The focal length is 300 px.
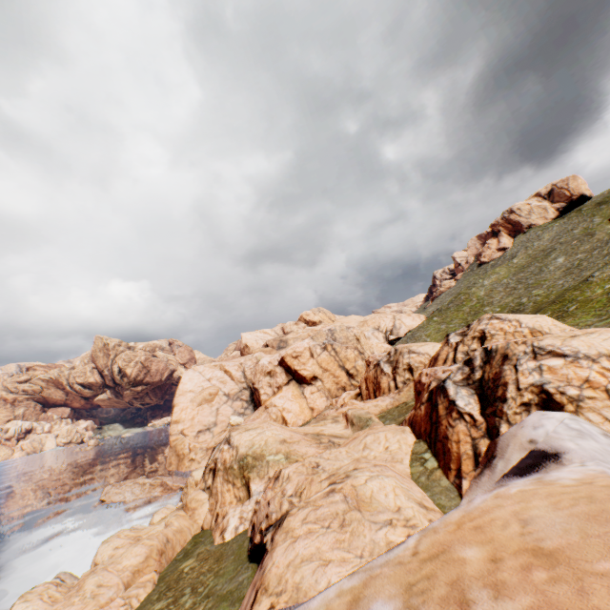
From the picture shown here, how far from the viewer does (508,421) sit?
14484 millimetres

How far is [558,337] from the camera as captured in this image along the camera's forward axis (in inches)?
625

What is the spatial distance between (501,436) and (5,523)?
6538 cm

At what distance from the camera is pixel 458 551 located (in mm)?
3006

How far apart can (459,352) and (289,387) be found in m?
41.8

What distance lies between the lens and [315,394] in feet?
205

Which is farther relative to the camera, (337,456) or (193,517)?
(193,517)

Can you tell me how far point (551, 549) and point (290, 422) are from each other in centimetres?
5817

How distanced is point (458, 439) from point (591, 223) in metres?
88.8

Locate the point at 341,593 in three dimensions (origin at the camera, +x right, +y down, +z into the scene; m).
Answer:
(0.38, 2.98, 3.15)

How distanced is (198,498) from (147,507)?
19.5 m

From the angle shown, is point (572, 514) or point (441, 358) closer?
point (572, 514)

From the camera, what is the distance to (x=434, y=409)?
2002 centimetres

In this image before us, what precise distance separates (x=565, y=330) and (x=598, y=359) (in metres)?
14.6

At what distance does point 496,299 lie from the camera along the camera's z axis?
68625 mm

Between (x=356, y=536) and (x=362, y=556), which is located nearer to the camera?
(x=362, y=556)

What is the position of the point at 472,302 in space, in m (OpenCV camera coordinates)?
(40.07, -0.57, 73.06)

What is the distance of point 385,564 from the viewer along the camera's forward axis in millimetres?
3291

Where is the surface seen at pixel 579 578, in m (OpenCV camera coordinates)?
(1.95, 1.94, 2.17)

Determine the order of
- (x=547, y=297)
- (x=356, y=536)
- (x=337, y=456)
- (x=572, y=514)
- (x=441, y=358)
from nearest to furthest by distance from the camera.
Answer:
(x=572, y=514) < (x=356, y=536) < (x=337, y=456) < (x=441, y=358) < (x=547, y=297)

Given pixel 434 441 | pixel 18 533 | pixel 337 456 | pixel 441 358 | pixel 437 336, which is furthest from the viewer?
pixel 437 336

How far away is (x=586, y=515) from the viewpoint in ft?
9.02

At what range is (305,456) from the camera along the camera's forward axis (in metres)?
25.6
